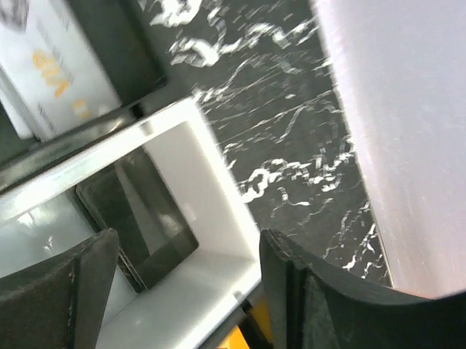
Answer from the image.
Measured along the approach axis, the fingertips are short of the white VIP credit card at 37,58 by 4.0 inches.
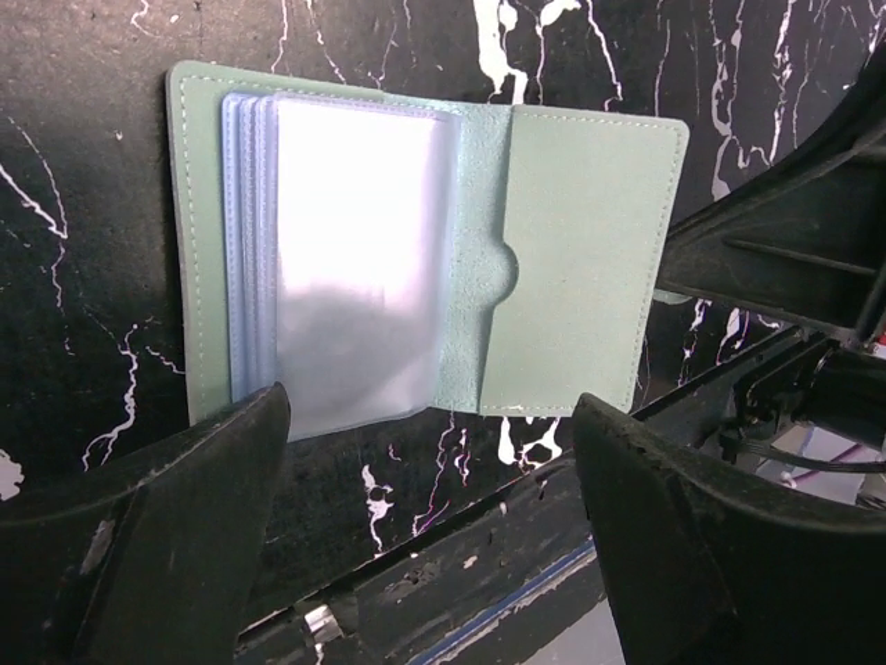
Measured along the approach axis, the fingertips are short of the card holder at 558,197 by 2.5 inches.
